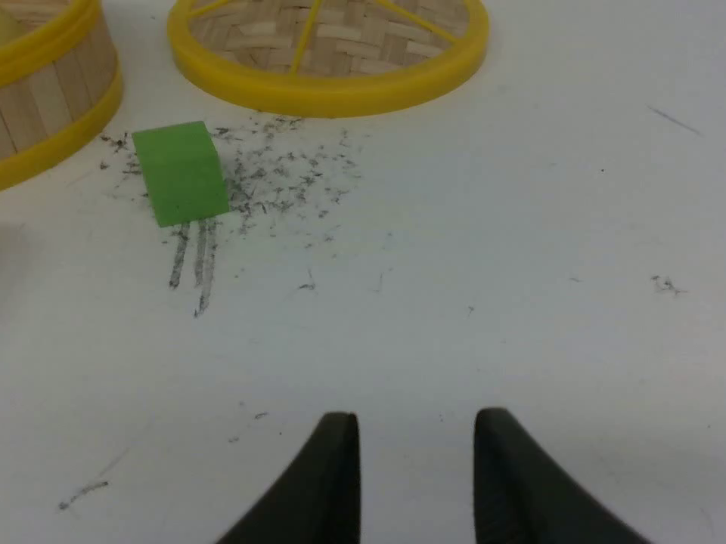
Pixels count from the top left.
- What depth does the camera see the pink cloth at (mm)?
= Pink cloth not found.
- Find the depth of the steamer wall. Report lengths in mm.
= 328
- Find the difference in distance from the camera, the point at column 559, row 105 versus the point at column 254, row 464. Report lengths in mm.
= 169
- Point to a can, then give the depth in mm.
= No can in this image.
